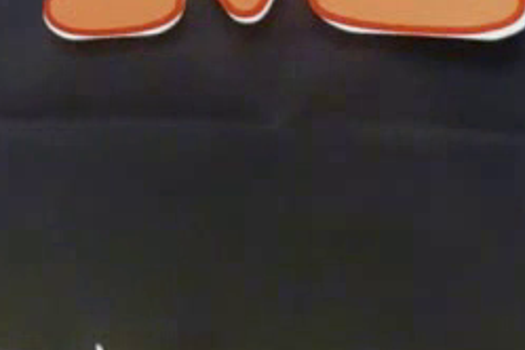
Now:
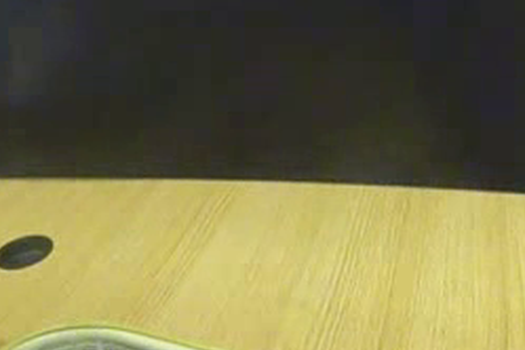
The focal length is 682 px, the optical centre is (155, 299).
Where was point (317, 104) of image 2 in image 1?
[128, 312]
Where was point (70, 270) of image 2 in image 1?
out of view
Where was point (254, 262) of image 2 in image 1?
out of view
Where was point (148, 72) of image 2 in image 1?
[4, 274]
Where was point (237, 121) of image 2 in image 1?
[69, 319]
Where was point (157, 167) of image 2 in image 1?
[11, 348]
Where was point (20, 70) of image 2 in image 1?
out of view
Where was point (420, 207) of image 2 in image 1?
out of view
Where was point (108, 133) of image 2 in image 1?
out of view
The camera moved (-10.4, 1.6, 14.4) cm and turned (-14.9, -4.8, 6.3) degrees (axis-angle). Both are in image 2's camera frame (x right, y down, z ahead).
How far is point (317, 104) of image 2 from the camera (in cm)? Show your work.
Same point in image 1: (128, 312)
Lens distortion: too large to triangulate
Depth by eye ~ 49.7 cm
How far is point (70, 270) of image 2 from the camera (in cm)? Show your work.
Same point in image 1: out of view, so can't triangulate
Depth by eye ~ 56.0 cm
